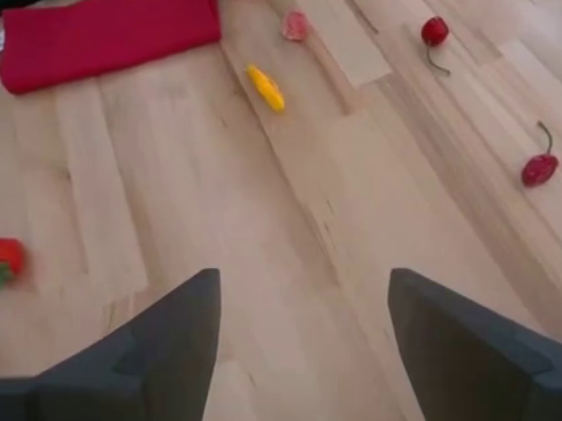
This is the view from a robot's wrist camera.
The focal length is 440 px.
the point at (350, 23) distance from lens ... 446mm
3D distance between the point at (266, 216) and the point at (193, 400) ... 286mm
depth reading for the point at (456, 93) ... 394mm
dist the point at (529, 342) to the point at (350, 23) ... 435mm
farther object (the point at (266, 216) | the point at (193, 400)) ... The point at (266, 216)
